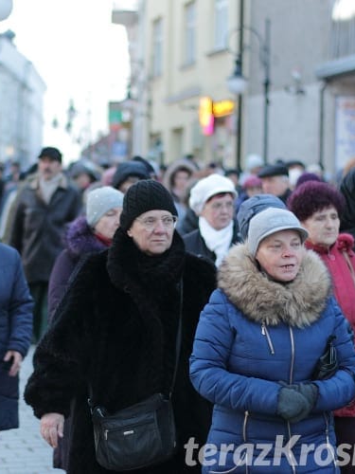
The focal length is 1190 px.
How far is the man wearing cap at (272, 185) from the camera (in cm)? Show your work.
Edge pixels: (282, 164), (282, 201)
Real span ≈ 31.9 cm
Span in the image = 201 - 164 = 37 px
Depth = focal length · real span / span in the image = 1190 · 31.9 / 37 = 1026.0 cm
